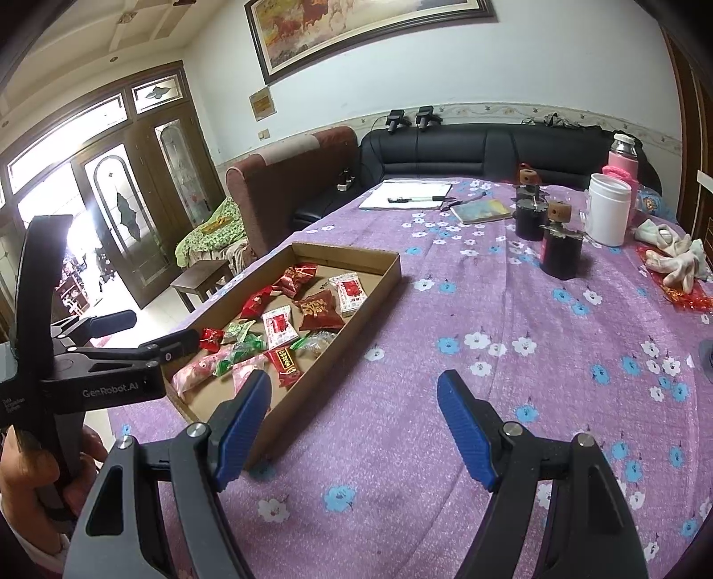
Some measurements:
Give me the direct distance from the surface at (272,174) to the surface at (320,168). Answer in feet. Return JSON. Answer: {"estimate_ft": 1.2}
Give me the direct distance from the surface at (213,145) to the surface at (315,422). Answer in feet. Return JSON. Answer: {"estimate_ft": 11.8}
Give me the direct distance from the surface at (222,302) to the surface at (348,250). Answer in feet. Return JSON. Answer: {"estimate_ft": 0.7}
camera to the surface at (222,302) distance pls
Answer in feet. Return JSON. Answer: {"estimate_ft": 1.2}
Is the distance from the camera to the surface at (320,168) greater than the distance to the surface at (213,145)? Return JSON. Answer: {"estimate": false}
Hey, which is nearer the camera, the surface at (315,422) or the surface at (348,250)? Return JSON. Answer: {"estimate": "surface at (315,422)"}
